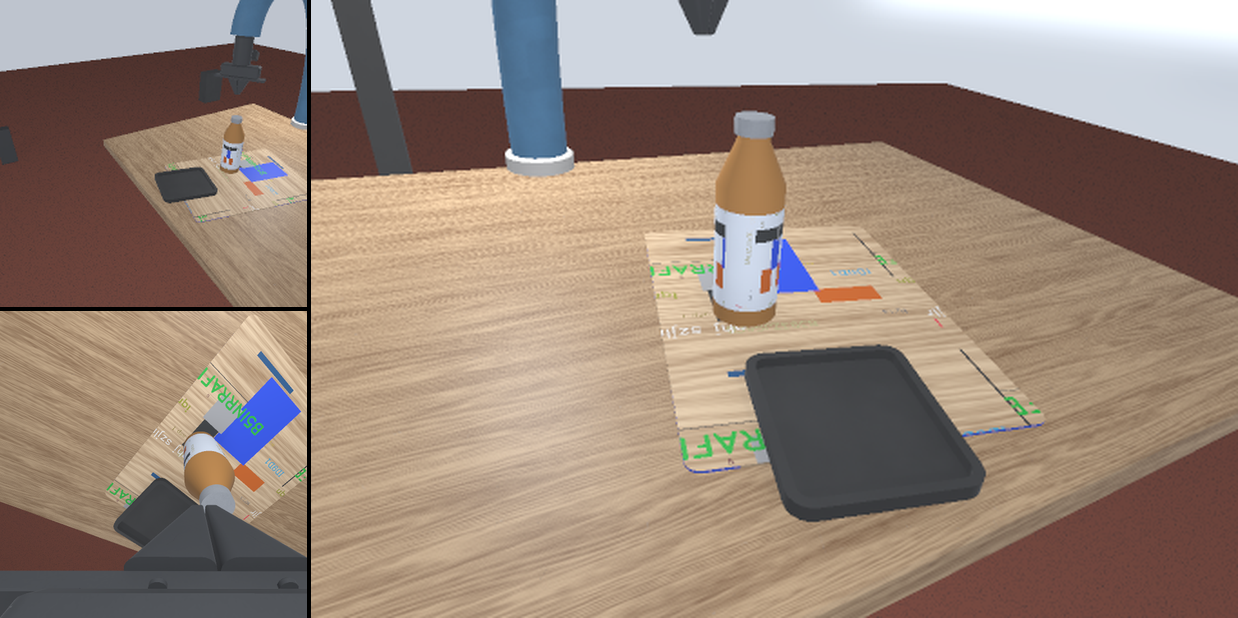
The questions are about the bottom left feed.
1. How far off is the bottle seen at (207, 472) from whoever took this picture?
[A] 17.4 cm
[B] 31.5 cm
[A] 17.4 cm
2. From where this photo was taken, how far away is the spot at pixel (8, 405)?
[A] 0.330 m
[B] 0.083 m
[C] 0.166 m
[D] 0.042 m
[A] 0.330 m
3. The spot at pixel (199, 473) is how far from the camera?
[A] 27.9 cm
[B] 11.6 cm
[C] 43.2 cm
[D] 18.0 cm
[D] 18.0 cm
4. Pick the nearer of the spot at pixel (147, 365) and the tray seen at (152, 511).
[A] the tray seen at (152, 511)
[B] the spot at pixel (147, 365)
[B] the spot at pixel (147, 365)
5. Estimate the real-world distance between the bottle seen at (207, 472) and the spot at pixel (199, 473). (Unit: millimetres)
10 mm
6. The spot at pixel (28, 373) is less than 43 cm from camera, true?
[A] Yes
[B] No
[A] Yes
